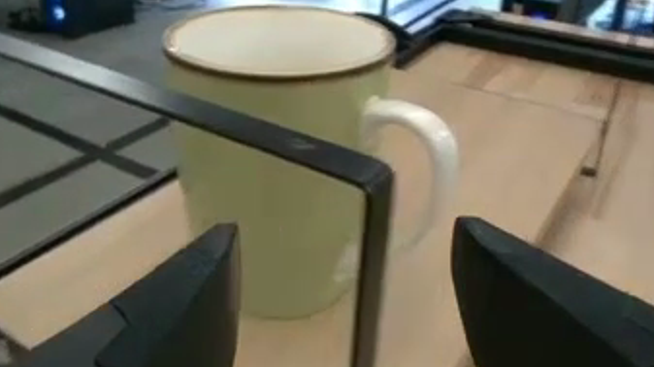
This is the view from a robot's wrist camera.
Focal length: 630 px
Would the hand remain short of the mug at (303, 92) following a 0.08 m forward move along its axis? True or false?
true
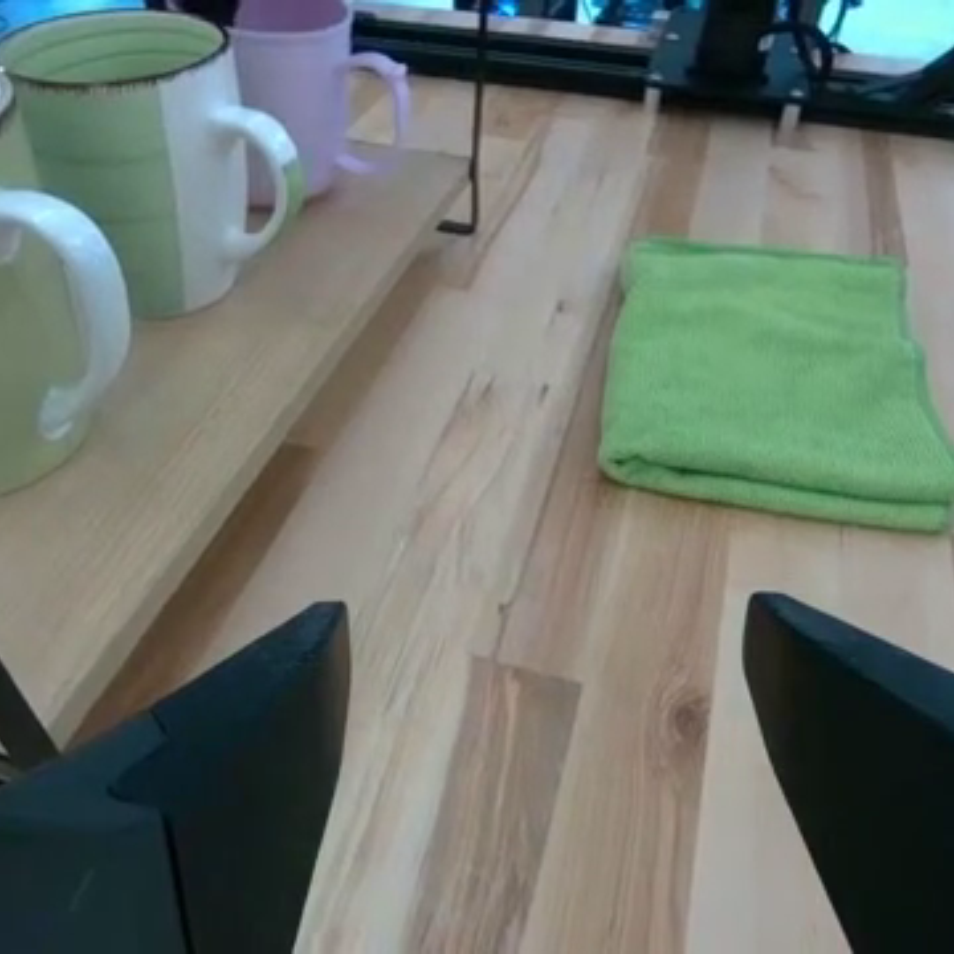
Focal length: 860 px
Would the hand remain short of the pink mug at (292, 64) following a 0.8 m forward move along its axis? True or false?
false
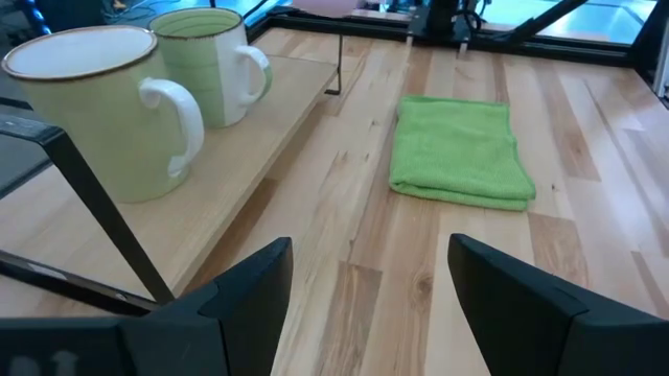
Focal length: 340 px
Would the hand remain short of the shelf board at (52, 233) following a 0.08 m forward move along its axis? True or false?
true
